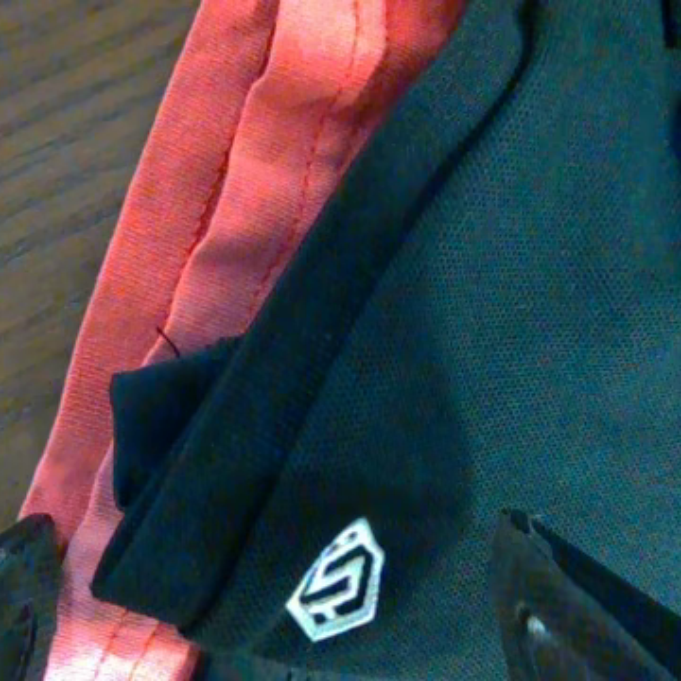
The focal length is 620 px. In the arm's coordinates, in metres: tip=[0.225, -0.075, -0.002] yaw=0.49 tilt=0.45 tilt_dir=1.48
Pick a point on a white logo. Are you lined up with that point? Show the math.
White logo: at (343, 581)
Where the gripper would land: (268, 562)
Gap right in the image ≈ 0.013 m
Gap up in the image ≈ -0.005 m
Image right, in the arm's axes = (cos(yaw), sin(yaw)) = (cos(0.49), sin(0.49)) = (0.882, 0.471)
Image up, in the arm's axes = (-sin(yaw), cos(yaw)) = (-0.471, 0.882)
Move = gap right · image right + gap up · image up = 0.013 · (0.882, 0.471) + (-0.005) · (-0.471, 0.882) = (0.014, 0.002) m
Target = tip + move = (0.225, -0.075) + (0.014, 0.002) = (0.239, -0.073) m
Distance to move = √(0.014² + 0.002²) = 0.014 m
Lined up (within 0.02 m)? 0.014 < 0.02, so yes
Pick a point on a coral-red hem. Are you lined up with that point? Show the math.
Coral-red hem: at (222, 248)
Where the gripper would land: (268, 562)
Gap right in the image ≈ -0.006 m
Gap up in the image ≈ 0.048 m
Image right, in the arm's axes = (cos(yaw), sin(yaw)) = (cos(0.49), sin(0.49)) = (0.882, 0.471)
Image up, in the arm's axes = (-sin(yaw), cos(yaw)) = (-0.471, 0.882)
Move = gap right · image right + gap up · image up = -0.006 · (0.882, 0.471) + 0.048 · (-0.471, 0.882) = (-0.028, 0.040) m
Target = tip + move = (0.225, -0.075) + (-0.028, 0.040) = (0.197, -0.035) m
Distance to move = √((-0.028)² + 0.040²) = 0.049 m
Lined up (within 0.02 m)? 0.049 ≥ 0.02, so no
